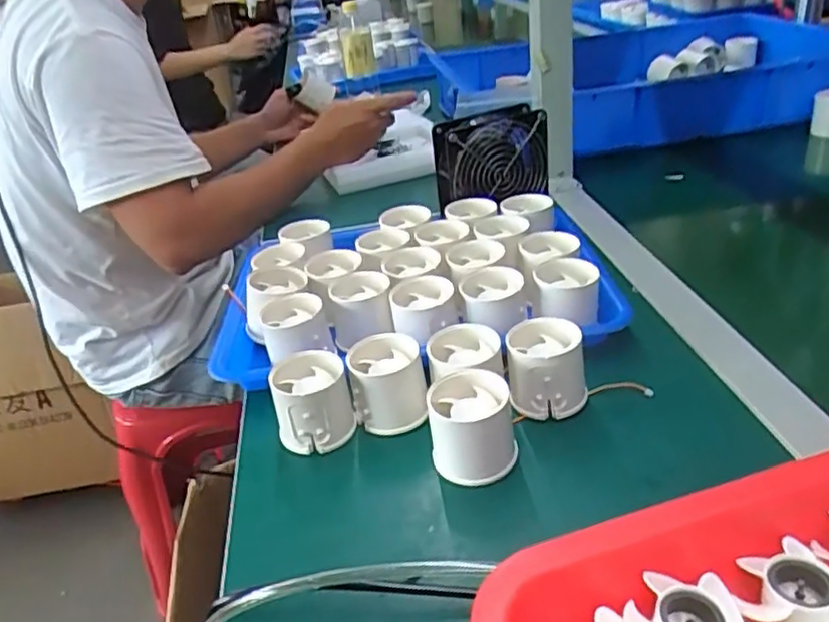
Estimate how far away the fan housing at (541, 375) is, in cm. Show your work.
Edge pixels: (543, 316), (543, 421)
True span ≈ 7.4 cm
Apparent span = 421 − 316 = 105 px
Focal length ≈ 680 px
Distance = focal length × true span / apparent span = 680 × 7.4 / 105 = 47.9 cm
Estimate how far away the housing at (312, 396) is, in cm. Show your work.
Edge pixels: (303, 351), (324, 454)
True span ≈ 7.4 cm
Apparent span = √((324 − 303)² + (454 − 351)²) = 105 px
Distance = focal length × true span / apparent span = 680 × 7.4 / 105 = 47.9 cm
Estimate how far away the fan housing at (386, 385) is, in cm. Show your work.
Edge pixels: (386, 333), (386, 436)
True span ≈ 7.4 cm
Apparent span = 436 − 333 = 103 px
Distance = focal length × true span / apparent span = 680 × 7.4 / 103 = 48.9 cm
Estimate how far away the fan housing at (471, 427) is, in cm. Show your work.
Edge pixels: (471, 368), (471, 486)
True span ≈ 7.6 cm
Apparent span = 486 − 368 = 118 px
Distance = focal length × true span / apparent span = 680 × 7.6 / 118 = 43.8 cm
